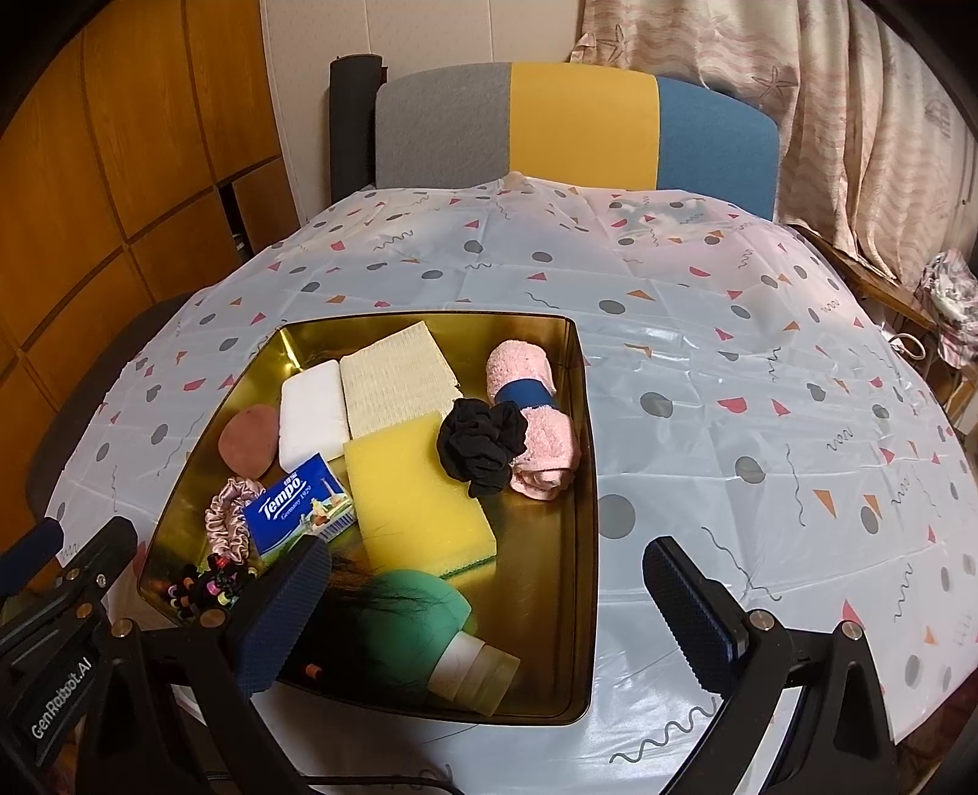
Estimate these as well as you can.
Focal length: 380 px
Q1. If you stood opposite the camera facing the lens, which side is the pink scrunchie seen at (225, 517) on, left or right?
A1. right

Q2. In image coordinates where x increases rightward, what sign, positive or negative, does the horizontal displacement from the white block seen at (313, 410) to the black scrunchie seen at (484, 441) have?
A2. positive

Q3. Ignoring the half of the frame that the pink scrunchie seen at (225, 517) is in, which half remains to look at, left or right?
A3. right

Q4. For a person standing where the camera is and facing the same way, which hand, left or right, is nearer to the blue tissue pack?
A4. left

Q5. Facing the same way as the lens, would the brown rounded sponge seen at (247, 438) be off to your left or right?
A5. left

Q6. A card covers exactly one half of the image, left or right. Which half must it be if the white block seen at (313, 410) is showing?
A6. right

